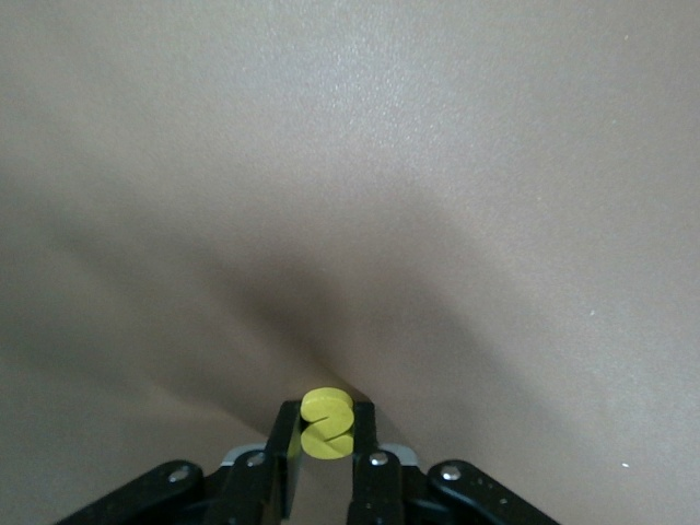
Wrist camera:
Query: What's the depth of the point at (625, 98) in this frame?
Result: 133 millimeters
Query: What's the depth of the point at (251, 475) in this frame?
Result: 111 millimeters
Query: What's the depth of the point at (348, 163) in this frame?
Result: 137 millimeters
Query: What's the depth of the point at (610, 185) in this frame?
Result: 139 millimeters
